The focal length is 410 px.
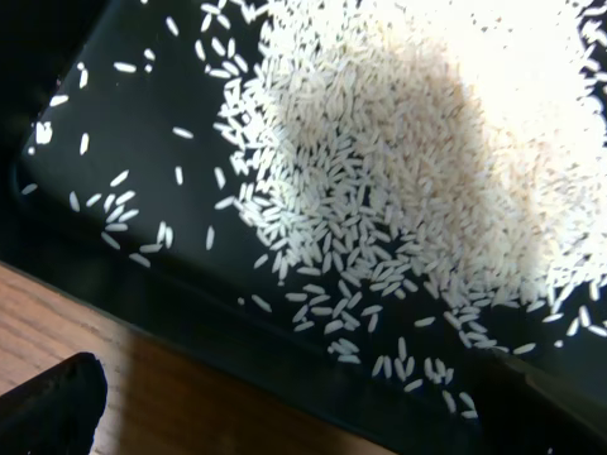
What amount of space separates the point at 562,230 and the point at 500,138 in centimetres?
3.8

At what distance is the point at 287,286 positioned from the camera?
0.131 meters

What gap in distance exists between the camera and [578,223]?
0.470 ft

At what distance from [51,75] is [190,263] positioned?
0.077 m

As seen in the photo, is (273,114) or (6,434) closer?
(6,434)

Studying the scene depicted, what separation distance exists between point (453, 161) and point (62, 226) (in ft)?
0.427

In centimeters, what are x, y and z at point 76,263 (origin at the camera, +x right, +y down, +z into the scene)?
(-6.7, 1.1, 11.8)

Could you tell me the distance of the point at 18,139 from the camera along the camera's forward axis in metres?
0.127

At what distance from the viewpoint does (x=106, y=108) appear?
13.4cm

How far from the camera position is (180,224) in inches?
5.16

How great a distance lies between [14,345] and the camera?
0.402ft

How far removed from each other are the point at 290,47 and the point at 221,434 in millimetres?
129

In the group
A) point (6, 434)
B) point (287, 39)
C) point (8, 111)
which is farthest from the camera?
point (287, 39)

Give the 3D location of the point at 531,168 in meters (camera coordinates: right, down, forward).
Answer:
(0.079, -0.020, 0.145)

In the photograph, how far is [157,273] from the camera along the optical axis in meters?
0.128

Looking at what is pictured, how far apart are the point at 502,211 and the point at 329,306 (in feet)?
0.220

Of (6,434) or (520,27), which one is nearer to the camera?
(6,434)

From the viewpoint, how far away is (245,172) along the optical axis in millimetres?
135

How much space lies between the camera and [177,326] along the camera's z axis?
0.380 feet

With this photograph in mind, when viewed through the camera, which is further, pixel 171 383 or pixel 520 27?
pixel 520 27

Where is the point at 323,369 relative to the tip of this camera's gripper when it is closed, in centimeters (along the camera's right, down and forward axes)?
(1.1, 1.0, 3.1)

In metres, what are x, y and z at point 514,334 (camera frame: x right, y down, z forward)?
(0.068, 0.035, 0.135)

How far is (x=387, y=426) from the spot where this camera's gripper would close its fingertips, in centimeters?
4.3

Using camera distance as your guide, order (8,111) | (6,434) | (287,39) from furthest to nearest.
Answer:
(287,39)
(8,111)
(6,434)

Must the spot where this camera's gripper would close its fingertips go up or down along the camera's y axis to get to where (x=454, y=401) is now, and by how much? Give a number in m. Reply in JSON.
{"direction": "down", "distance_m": 0.021}

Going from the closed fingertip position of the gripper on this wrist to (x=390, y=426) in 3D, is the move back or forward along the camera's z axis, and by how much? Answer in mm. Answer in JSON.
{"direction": "forward", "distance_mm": 23}

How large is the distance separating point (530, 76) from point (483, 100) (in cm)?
2.1
